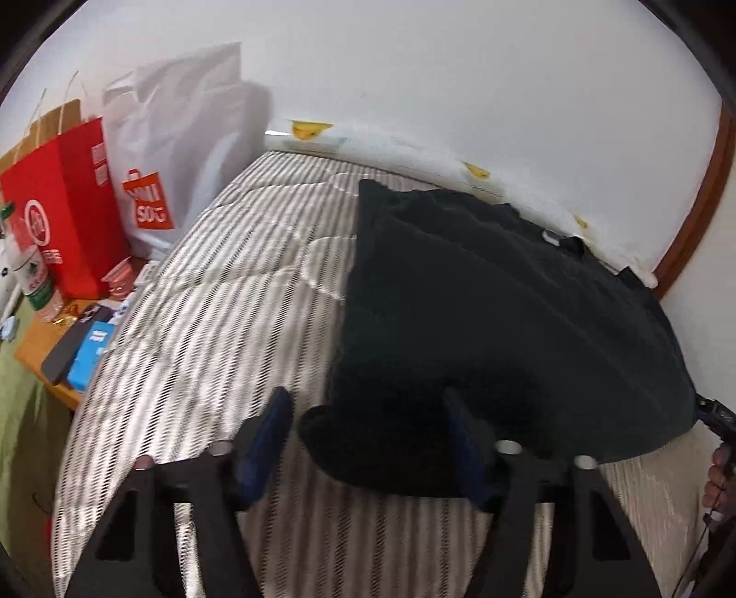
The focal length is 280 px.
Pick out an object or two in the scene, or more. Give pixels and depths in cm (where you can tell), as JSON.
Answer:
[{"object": "red bag", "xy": [65, 207]}, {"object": "white bag", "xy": [175, 152], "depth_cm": 24.7}, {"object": "cluttered side table", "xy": [69, 350]}, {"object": "black shirt", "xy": [483, 313]}]

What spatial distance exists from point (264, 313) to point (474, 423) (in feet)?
0.397

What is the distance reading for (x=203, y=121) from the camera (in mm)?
247

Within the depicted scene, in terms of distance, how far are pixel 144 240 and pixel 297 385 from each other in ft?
1.291

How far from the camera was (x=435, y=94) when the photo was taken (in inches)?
11.91

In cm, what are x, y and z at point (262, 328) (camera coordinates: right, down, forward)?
(-5.5, 0.6, 14.7)

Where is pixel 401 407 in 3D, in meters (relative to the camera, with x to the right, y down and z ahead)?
(0.017, 0.040, 0.123)

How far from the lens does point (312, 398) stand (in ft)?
0.419

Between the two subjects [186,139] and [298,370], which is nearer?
[298,370]

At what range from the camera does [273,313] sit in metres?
0.155

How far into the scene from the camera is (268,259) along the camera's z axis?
7.26 inches

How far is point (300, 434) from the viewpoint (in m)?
0.113

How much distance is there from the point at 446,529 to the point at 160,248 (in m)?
0.459

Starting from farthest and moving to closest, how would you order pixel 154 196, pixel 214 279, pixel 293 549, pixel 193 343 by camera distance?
pixel 154 196 > pixel 214 279 > pixel 193 343 > pixel 293 549

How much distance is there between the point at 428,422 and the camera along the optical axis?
12.0 cm

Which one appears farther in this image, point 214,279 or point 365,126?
point 365,126

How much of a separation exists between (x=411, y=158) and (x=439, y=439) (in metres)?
0.352

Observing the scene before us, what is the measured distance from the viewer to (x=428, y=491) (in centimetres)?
10.6
